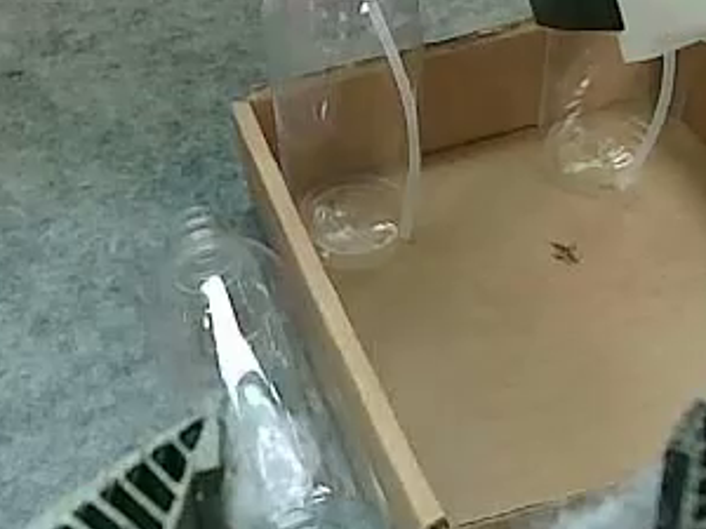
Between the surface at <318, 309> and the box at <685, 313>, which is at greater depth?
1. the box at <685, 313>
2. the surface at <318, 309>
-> 1
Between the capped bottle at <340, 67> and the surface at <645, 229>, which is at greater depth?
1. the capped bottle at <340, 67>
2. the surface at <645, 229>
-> 2
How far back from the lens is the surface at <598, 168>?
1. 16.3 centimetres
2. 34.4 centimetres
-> 2
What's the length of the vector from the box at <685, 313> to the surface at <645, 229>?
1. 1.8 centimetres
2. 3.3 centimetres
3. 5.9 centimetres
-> 2
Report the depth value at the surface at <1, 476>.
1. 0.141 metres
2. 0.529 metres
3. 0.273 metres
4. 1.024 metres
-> 3
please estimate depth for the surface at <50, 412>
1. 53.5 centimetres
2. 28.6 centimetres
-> 2
